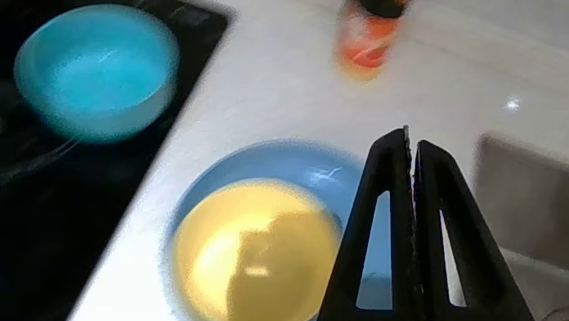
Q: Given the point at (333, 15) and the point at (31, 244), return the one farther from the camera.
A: The point at (333, 15) is further.
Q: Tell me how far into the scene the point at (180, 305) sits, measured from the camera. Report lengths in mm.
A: About 406 mm.
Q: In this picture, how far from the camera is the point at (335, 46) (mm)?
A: Depth: 557 mm.
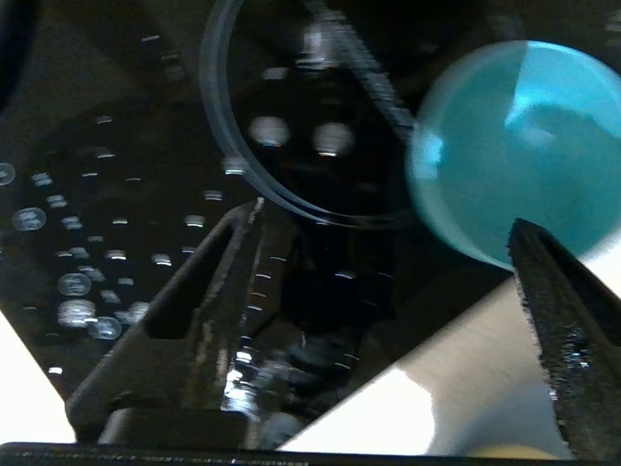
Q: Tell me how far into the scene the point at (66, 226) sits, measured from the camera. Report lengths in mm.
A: About 237 mm.
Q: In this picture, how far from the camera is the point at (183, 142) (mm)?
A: Depth: 236 mm.
